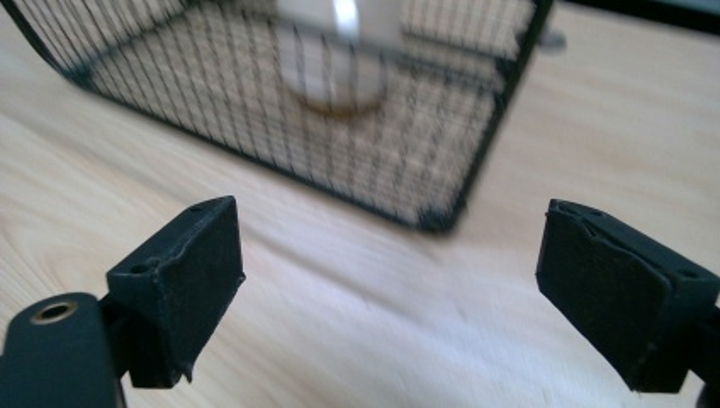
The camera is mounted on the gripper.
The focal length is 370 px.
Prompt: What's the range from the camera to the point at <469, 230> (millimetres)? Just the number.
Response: 212

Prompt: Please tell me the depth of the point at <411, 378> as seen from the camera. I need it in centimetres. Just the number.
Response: 16.3

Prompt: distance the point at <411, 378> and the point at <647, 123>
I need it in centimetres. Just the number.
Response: 26.3

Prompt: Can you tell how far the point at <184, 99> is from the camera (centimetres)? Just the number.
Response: 27.8

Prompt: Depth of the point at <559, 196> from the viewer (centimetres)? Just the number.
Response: 22.9

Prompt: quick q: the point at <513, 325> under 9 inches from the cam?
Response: yep

